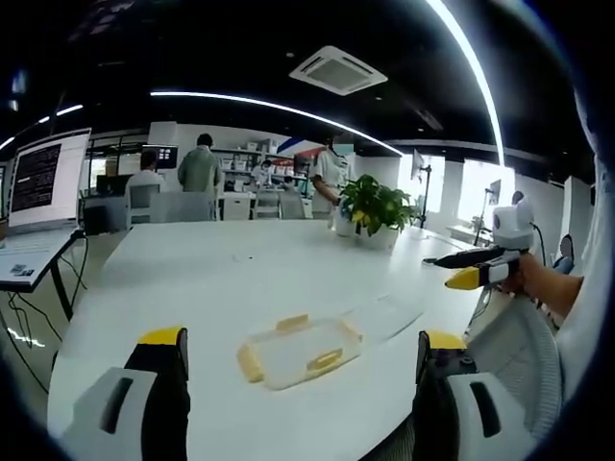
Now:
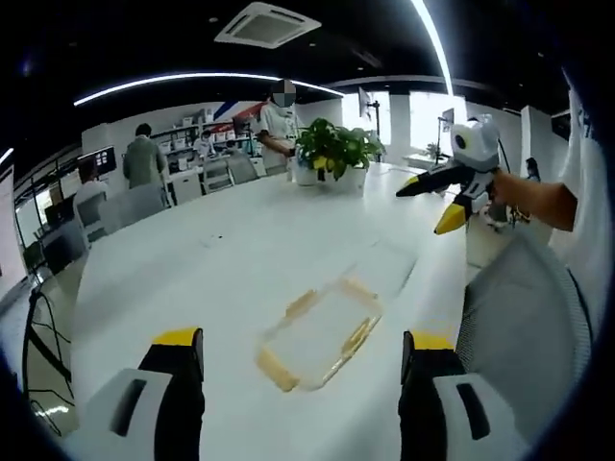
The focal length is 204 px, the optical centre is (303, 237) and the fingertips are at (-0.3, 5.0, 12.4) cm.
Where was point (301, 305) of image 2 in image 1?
[292, 325]
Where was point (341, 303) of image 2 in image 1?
[328, 333]
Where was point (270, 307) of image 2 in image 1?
[267, 320]
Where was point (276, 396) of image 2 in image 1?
[241, 383]
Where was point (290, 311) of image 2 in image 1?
[281, 326]
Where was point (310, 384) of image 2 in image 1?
[273, 385]
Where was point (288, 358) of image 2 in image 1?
[265, 360]
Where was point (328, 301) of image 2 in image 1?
[317, 330]
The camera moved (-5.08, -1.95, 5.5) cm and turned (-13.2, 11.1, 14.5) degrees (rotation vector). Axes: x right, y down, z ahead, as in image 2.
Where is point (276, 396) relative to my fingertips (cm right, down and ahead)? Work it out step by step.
Same point in image 1: (241, 383)
Lens distortion: significant, but it mostly cancels in the depth
With the camera's turn undone = (241, 383) rotated by (13.2, -11.1, -14.5) degrees = (238, 342)
Disparity in y = 342 - 396 = -54 px
Pixels from centre = 342 - 237 = 105 px
Depth = (focal length * move down - pixels from centre * move ahead) / disparity = (204 * (-1.95) - 105 * 5.5) / (-54) = (-397.8 - 577.5) / (-54) = -975.3 / (-54) = 18.1 cm
Right of the camera ~ -3.2 cm
Down from the camera ~ 18.3 cm
From the fingertips = (right, down, depth) - fingertips = (-3.2, 18.3, 18.1) - (-0.3, 5.0, 12.4) = (-2.9, 13.3, 5.7) cm
Between the fingers? no
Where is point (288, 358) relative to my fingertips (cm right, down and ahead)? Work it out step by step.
Same point in image 1: (265, 360)
Lens distortion: too large to triangulate
Estimated depth ~ 22.7 cm
Right of the camera ~ -2.0 cm
Down from the camera ~ 15.4 cm
From the fingertips = (right, down, depth) - fingertips = (-2.0, 15.4, 22.7) - (-0.3, 5.0, 12.4) = (-1.7, 10.4, 10.3) cm
Between the fingers? no
